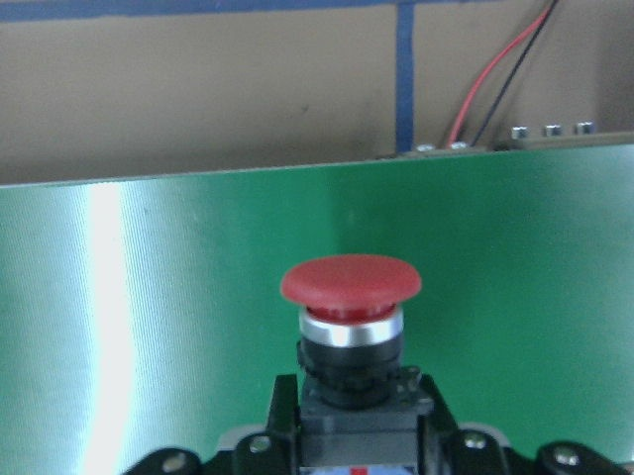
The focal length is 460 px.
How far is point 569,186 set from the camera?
0.19 meters

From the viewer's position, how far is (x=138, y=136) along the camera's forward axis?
27.6cm

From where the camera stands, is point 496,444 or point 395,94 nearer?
point 496,444

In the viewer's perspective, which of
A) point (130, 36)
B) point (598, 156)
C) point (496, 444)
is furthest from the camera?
point (130, 36)

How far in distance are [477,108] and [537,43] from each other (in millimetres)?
51

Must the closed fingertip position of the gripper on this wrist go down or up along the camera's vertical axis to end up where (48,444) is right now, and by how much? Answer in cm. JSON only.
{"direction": "down", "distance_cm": 3.4}

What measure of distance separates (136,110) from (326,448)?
226 mm

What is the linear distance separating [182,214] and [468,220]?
116 millimetres

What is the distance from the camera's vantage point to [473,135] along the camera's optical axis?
0.924 ft

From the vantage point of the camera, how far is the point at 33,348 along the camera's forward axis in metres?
0.20

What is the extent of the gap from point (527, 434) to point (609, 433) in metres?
0.04

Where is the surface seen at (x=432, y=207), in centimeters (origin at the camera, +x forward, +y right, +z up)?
(18.7, 4.6, 1.2)

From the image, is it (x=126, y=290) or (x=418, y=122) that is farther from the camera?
(x=418, y=122)

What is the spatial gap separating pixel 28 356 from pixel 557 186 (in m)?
0.23

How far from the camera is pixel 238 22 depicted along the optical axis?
26.7cm

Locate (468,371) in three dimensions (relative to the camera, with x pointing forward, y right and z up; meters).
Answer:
(0.200, 0.065, -0.058)

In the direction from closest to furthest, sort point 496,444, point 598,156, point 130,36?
point 496,444
point 598,156
point 130,36

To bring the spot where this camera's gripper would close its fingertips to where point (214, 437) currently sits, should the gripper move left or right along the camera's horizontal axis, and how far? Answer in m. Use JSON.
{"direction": "left", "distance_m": 0.058}

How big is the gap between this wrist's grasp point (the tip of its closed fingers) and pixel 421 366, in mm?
52

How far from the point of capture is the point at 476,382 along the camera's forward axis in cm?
20.1

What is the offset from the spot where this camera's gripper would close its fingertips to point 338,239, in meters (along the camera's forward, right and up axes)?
(0.030, -0.004, 0.057)

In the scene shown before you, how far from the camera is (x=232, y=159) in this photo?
0.918 ft

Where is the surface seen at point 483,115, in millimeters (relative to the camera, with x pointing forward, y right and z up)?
(280, 100, 74)

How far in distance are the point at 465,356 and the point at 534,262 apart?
49 millimetres

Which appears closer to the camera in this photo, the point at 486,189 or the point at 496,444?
the point at 496,444

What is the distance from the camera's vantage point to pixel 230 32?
26.8cm

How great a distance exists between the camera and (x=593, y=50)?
276 mm
